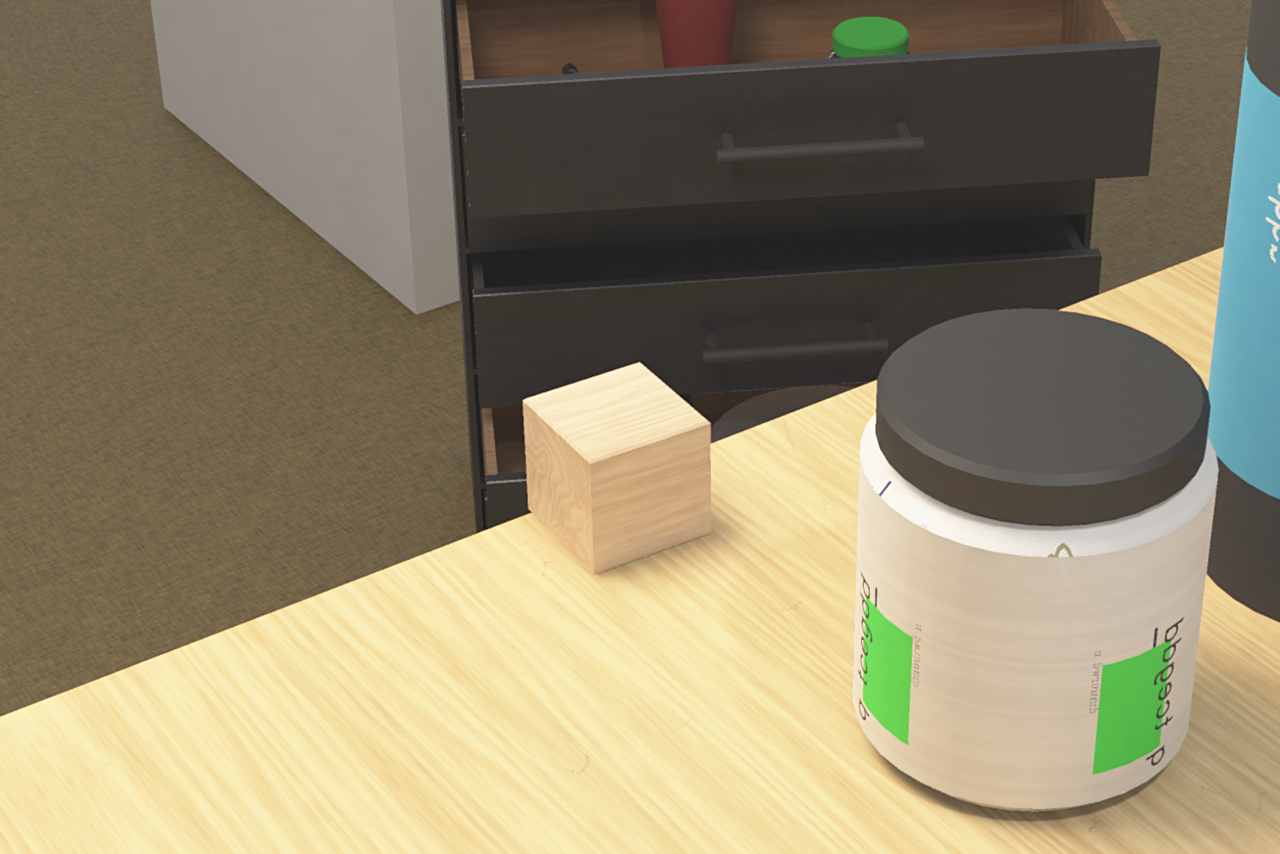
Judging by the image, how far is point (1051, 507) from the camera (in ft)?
2.045

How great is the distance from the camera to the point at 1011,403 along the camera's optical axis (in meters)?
0.648

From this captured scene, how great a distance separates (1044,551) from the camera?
0.627 m

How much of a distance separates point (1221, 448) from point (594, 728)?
193 mm

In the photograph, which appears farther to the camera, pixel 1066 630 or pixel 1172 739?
pixel 1172 739

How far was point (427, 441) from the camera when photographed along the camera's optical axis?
2.531m

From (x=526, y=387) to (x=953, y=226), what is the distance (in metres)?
0.466

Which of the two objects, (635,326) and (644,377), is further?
(635,326)

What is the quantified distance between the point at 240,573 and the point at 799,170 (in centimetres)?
71.2

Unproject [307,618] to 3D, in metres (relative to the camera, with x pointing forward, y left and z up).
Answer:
(0.753, 0.095, -0.055)

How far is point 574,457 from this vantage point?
0.755 meters

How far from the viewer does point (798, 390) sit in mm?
2317

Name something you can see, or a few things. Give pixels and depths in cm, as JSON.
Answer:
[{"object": "jar", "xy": [1032, 557], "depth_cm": 62.7}]

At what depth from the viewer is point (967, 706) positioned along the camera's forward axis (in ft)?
2.155

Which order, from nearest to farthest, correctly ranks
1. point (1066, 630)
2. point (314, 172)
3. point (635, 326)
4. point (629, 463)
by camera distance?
point (1066, 630) < point (629, 463) < point (635, 326) < point (314, 172)

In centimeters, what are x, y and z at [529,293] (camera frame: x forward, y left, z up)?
(208.0, 8.7, 10.5)

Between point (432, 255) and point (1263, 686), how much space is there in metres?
2.040

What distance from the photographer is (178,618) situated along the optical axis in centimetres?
229.7
